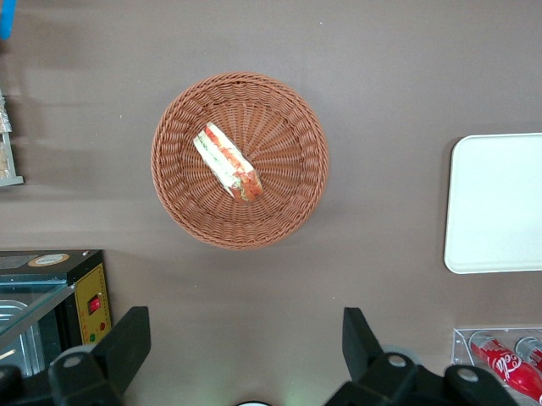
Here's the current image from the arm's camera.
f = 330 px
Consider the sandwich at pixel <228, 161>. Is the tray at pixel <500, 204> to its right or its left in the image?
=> Right
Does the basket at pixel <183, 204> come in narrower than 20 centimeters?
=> No
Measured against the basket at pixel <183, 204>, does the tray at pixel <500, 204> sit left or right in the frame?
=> Right
